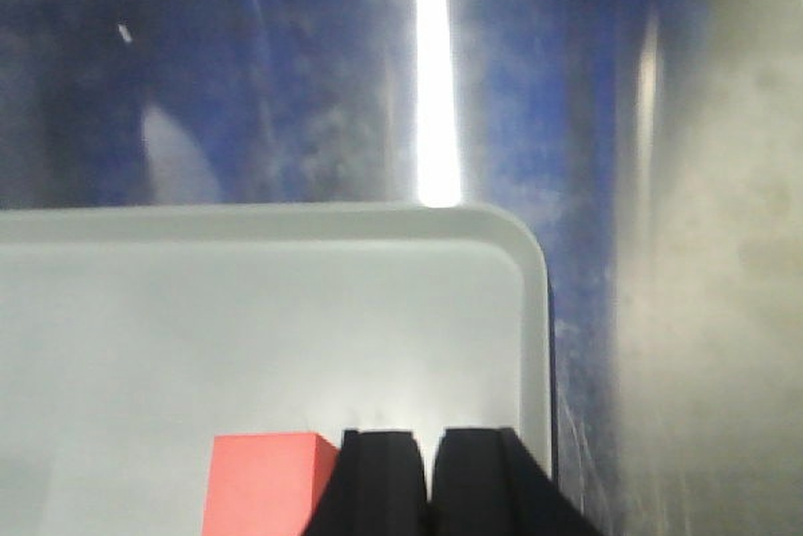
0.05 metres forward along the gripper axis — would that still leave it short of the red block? Yep.
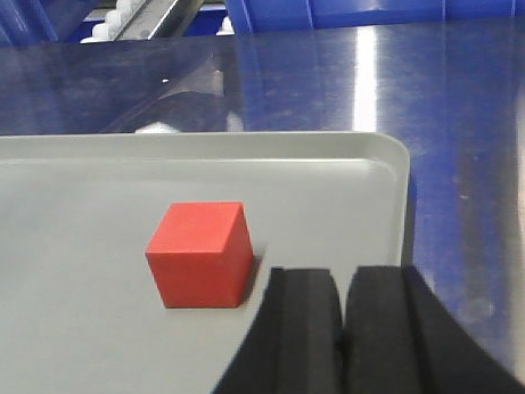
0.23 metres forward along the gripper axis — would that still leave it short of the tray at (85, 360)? Nope.
